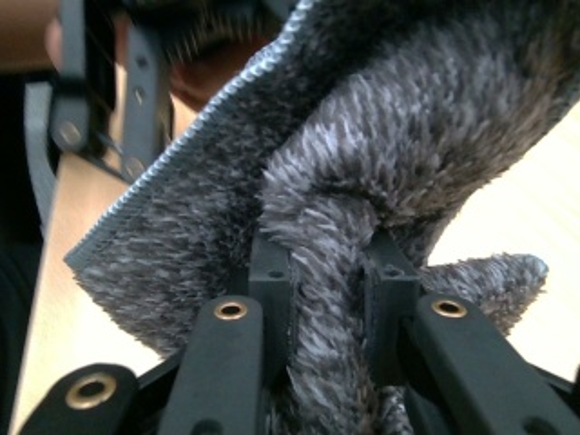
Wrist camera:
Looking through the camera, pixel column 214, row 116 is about 7.9 cm away.
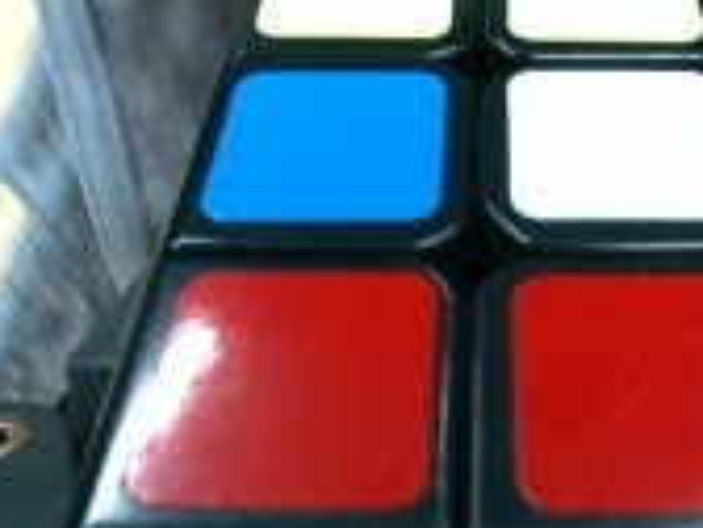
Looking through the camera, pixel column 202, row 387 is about 6.5 cm away.
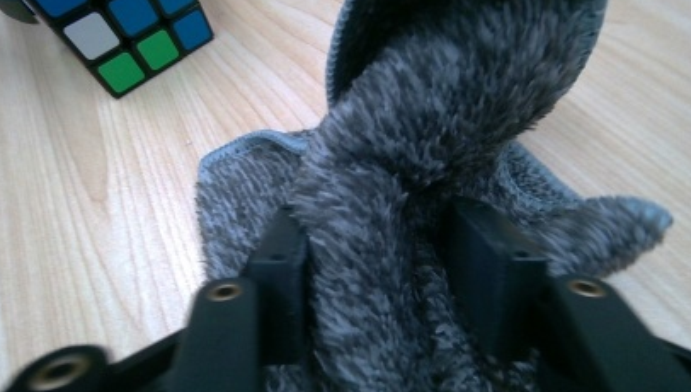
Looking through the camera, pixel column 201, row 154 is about 14.9 cm away.
